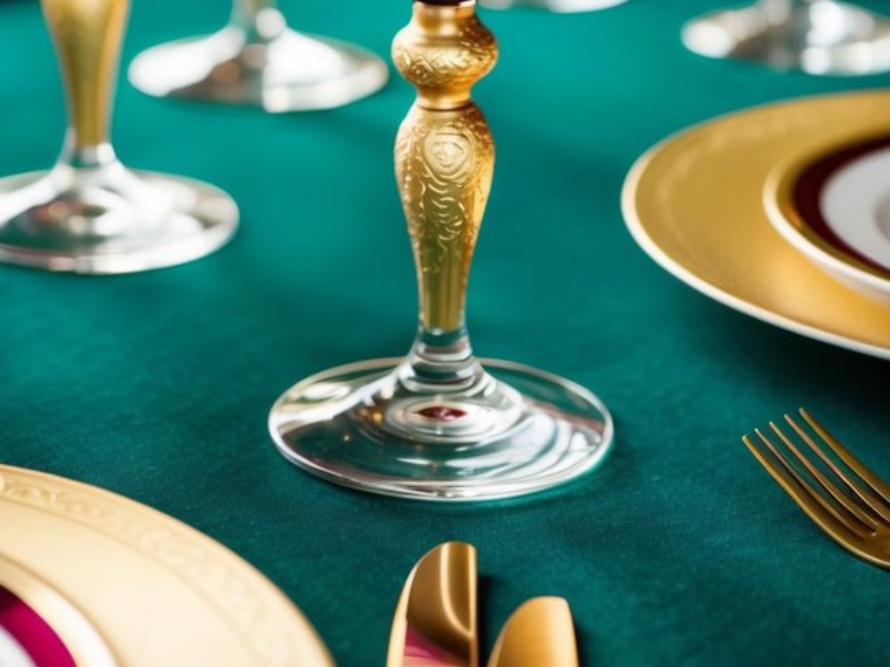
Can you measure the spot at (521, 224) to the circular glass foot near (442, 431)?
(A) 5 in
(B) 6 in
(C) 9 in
(A) 5 in
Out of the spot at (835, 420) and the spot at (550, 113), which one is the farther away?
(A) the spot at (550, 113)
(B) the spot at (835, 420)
(A) the spot at (550, 113)
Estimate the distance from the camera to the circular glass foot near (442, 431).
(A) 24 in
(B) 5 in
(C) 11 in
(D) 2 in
(A) 24 in
